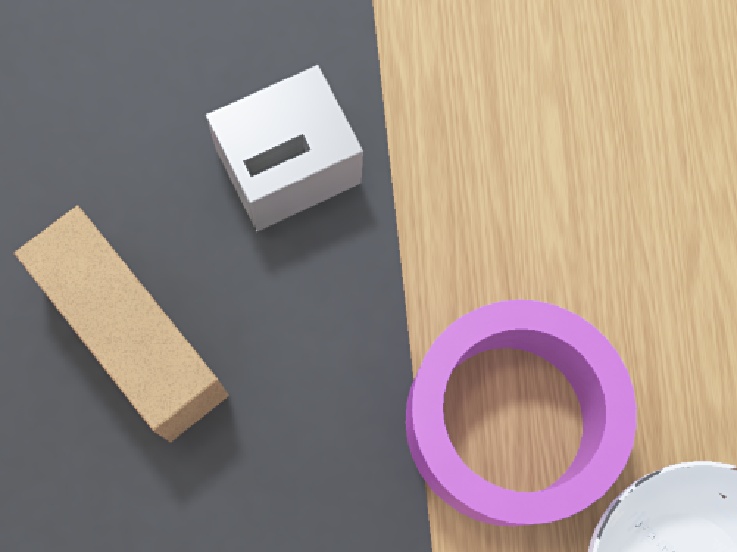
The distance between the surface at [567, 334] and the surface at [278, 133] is 7 in.
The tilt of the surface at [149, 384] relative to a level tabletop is 0°.
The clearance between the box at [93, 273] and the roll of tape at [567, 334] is 4 in.
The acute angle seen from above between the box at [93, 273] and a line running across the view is 50°.
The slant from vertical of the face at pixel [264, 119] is 90°.
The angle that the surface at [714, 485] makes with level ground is 59°.
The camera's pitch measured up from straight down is 15°.
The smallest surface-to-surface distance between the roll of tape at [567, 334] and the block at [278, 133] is 4 in.
